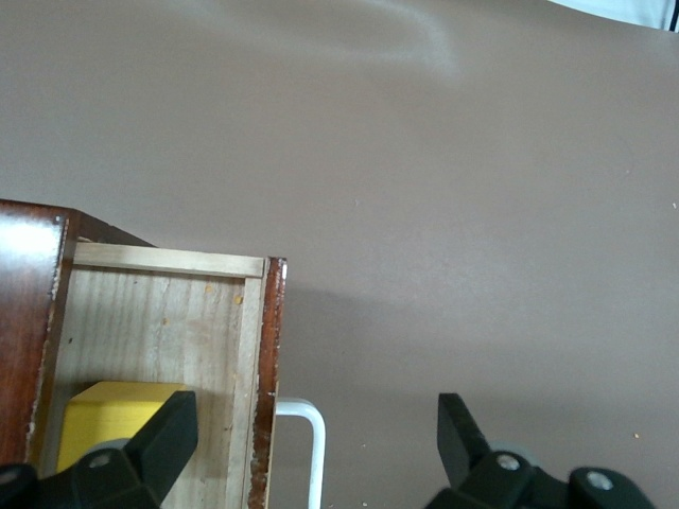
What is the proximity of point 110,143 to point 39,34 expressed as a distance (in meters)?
0.115

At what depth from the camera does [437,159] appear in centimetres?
42.7

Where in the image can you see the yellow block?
(111,415)

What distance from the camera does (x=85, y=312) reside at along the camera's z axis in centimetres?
23.3

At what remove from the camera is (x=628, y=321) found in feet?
1.497

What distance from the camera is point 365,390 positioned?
394 millimetres

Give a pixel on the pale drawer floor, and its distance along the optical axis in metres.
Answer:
(160, 319), 0.245 metres

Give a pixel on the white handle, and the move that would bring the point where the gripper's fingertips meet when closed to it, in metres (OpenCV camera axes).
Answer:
(315, 446), offset (-0.005, 0.046, 0.071)

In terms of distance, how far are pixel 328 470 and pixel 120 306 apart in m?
0.250

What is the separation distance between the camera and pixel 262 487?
18.9cm

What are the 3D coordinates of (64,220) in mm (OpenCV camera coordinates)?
(-115, -16, 168)

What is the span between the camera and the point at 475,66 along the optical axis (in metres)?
0.445

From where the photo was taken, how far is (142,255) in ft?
0.674

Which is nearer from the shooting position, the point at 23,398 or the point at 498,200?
the point at 23,398

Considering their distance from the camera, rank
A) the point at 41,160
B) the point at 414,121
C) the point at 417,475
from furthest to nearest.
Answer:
the point at 414,121
the point at 417,475
the point at 41,160

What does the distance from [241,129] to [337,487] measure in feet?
1.146

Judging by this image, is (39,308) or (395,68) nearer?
(39,308)

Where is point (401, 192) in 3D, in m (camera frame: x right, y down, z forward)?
(0.059, -0.068, 0.417)

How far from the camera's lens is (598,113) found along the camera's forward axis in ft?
1.541

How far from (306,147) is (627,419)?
1.481 ft
